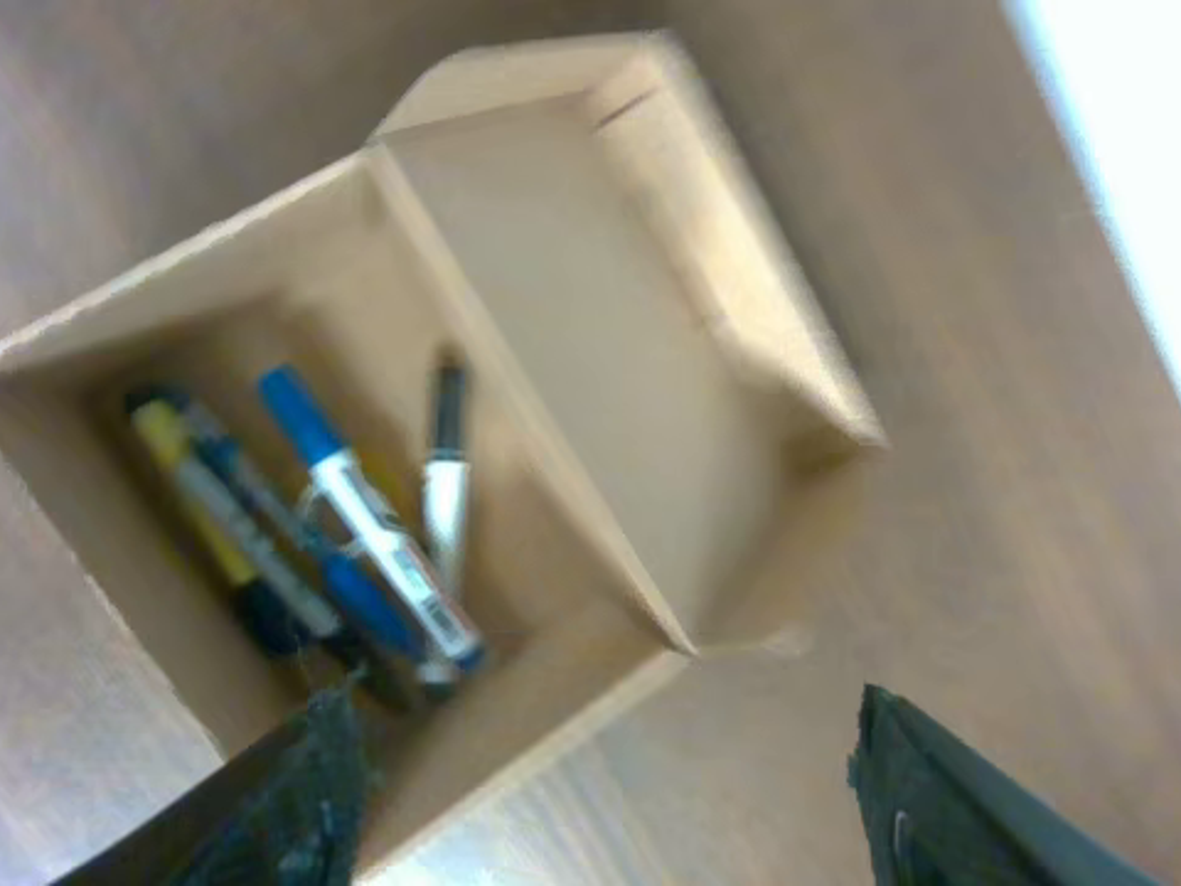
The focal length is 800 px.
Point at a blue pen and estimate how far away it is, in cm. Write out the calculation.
Pixel: (357, 591)
Endpoints: (161, 389), (418, 658)
Span in pixels = √((418 - 161)² + (658 - 389)²) = 372 px
Actual span ≈ 14.7 cm
Distance = focal length · actual span / span in pixels = 800 · 14.7 / 372 = 31.6 cm
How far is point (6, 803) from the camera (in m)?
0.31
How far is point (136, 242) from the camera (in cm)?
31.3
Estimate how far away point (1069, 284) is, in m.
0.43
